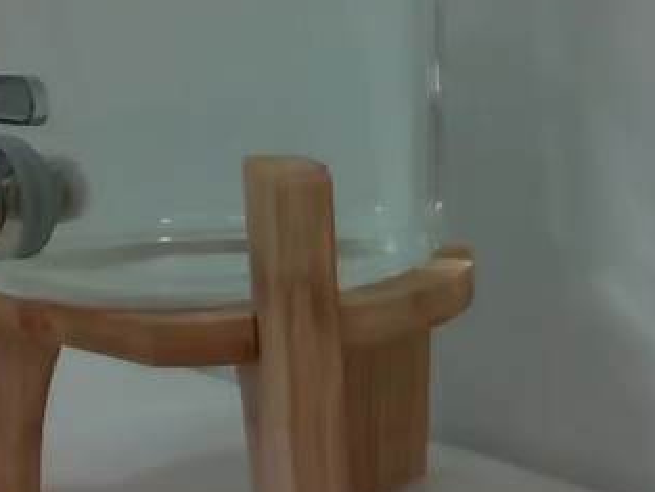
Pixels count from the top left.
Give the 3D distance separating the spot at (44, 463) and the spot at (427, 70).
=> 25.6 centimeters
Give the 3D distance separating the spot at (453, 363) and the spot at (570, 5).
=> 15.6 centimeters
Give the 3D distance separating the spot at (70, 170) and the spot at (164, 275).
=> 3.7 centimeters
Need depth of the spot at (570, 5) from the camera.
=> 45.5 centimeters, roughly.
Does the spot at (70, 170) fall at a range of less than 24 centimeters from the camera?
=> No
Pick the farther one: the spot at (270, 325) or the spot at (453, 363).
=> The spot at (453, 363) lies farther out.
